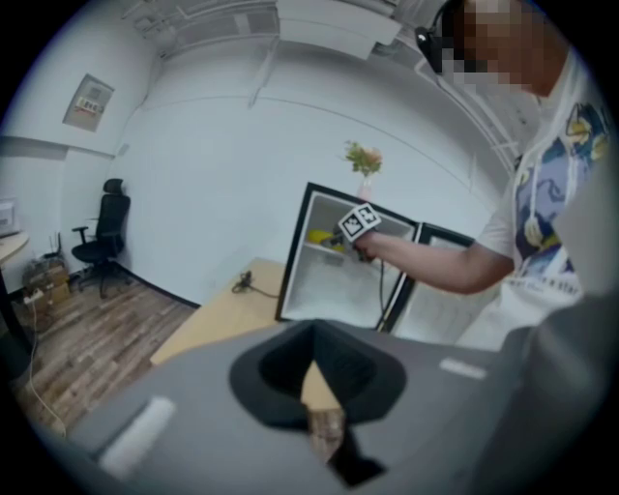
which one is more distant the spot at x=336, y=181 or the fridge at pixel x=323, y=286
the spot at x=336, y=181

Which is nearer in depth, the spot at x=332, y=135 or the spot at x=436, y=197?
the spot at x=332, y=135

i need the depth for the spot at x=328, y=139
1063 millimetres

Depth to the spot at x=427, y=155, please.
1162 millimetres

